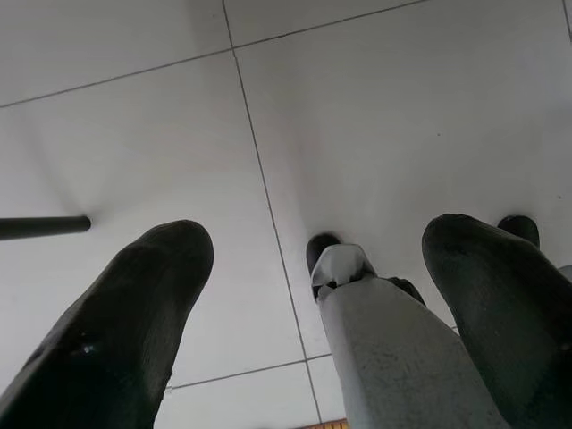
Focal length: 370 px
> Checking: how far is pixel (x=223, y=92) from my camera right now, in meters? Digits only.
0.64
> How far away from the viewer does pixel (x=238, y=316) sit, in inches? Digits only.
26
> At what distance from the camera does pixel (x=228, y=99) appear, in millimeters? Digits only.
638
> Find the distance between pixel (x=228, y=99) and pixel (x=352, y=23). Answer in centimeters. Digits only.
25
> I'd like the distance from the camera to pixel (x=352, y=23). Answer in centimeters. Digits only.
63
